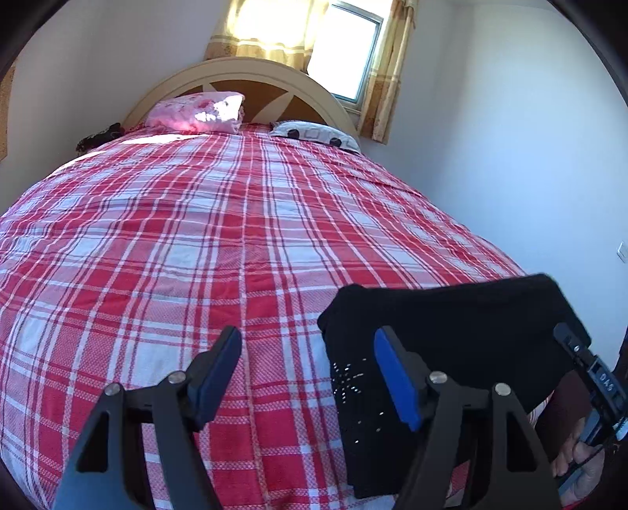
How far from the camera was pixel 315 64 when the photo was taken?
1.361 meters

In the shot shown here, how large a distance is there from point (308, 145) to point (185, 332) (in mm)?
1267

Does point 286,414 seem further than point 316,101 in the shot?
No

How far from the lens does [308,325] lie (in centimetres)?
22.4

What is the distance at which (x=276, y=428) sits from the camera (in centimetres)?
15.2

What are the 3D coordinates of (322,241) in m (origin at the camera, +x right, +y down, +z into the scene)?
(0.024, -0.040, 0.369)

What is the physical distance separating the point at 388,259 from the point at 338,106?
5.565 ft

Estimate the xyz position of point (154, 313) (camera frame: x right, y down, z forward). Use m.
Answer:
(-0.152, 0.046, 0.203)

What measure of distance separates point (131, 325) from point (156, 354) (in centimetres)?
4.4

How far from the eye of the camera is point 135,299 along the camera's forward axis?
20.5cm

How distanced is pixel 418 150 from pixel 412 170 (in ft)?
0.720

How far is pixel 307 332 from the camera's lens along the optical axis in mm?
219

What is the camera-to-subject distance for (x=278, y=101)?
1.422 meters

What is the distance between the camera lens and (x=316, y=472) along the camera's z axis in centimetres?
12.6

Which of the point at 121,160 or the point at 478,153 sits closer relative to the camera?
the point at 121,160

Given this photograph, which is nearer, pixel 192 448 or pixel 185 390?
pixel 192 448

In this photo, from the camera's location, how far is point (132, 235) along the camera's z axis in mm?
283

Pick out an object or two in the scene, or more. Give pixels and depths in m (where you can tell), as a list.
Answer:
- bed [196,244]: 0.307 m
- black pants [452,321]
